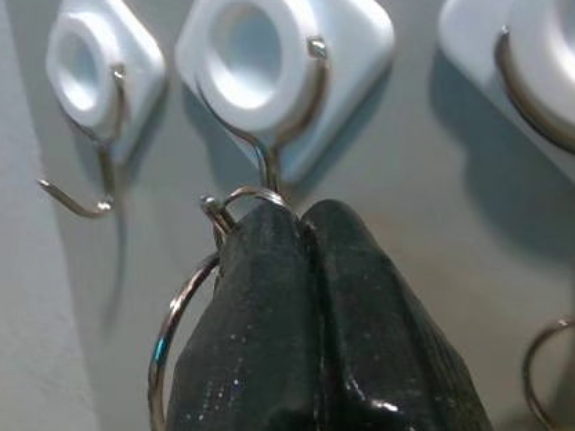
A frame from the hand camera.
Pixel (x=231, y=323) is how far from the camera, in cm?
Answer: About 6.6cm
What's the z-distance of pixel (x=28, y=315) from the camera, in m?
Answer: About 0.247m
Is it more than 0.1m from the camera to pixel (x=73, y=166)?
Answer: Yes
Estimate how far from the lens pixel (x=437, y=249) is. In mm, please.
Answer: About 101mm
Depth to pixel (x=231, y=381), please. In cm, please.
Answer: About 5.9cm
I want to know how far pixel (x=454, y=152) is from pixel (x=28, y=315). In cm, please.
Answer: About 21.7cm
